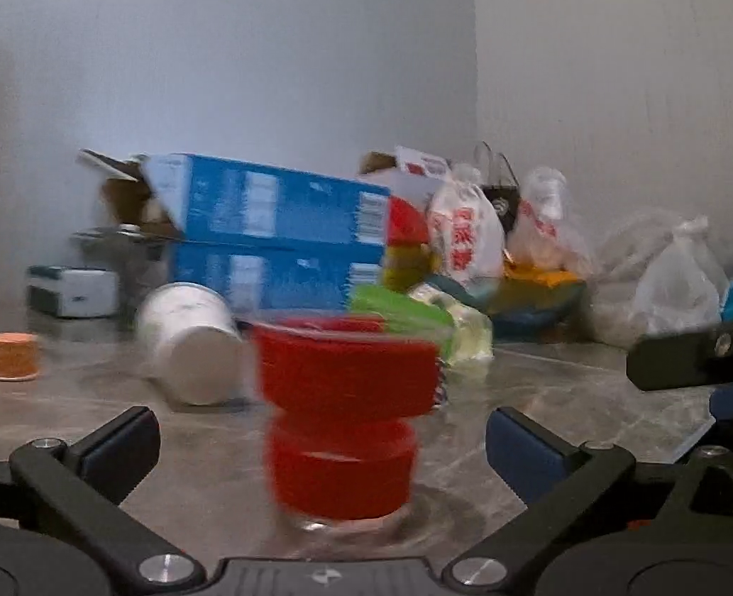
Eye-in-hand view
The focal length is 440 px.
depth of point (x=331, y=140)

36.6 in.

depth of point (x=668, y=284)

21.4 in.

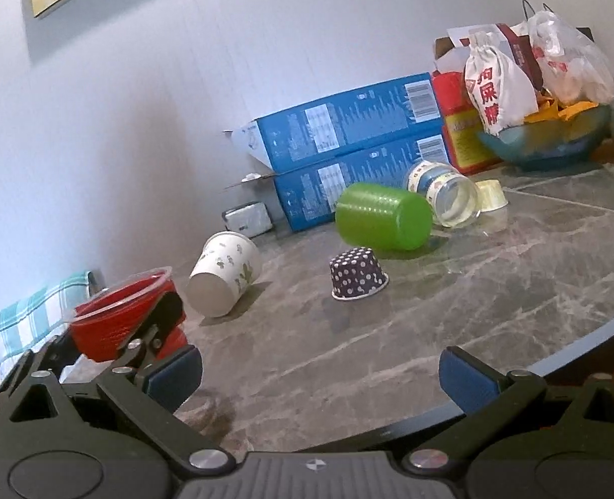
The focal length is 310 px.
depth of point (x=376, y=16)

28.1 in.

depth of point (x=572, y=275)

6.4 in.

